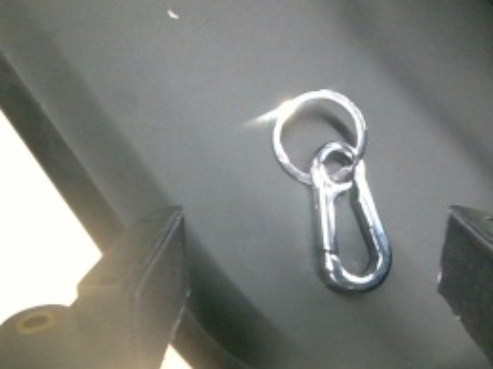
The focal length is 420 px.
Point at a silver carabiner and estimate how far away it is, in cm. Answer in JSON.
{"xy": [330, 187], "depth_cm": 13.9}
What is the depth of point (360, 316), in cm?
13.7
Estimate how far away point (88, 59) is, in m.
0.144
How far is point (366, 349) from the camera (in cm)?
13.6
